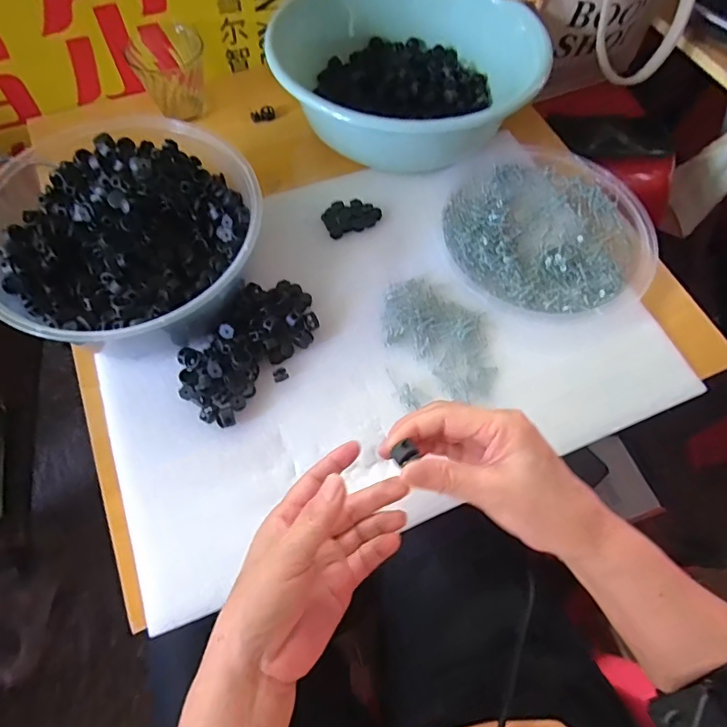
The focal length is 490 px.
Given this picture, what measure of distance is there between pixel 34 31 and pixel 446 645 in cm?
79.1

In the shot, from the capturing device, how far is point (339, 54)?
657 mm

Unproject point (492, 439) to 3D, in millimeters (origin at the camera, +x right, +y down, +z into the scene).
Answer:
(81, 48, 308)

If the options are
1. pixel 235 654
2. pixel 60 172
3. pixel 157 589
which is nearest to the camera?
pixel 235 654

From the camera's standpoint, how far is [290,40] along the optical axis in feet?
1.868

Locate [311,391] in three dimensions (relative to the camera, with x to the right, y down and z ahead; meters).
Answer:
(-0.050, 0.026, 0.465)

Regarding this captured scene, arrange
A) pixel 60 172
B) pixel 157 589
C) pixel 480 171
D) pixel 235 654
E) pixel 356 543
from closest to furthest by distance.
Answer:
pixel 235 654 < pixel 356 543 < pixel 157 589 < pixel 60 172 < pixel 480 171

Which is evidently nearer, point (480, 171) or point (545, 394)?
point (545, 394)

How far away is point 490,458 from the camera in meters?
0.308

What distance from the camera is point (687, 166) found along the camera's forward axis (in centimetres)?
78.7

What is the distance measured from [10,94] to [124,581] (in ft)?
1.945

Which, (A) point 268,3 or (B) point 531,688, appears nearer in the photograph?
(B) point 531,688

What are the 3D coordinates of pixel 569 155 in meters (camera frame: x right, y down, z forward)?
(0.250, -0.251, 0.591)

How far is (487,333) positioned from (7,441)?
24.78 inches

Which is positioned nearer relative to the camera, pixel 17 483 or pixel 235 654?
pixel 235 654

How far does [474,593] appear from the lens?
47.1 centimetres

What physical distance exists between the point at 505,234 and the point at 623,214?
148 mm

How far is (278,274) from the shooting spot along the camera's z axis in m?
0.511

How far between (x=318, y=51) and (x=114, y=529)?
602 millimetres

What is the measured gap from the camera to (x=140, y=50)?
0.603 m

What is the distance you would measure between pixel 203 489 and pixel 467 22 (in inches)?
25.23

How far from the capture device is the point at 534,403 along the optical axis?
47.0 centimetres

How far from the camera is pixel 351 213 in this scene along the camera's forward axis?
549mm
